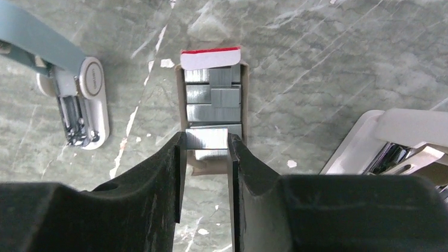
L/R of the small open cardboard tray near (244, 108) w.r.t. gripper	right
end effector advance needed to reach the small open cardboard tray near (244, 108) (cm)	2.9
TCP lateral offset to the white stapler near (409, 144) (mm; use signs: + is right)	99
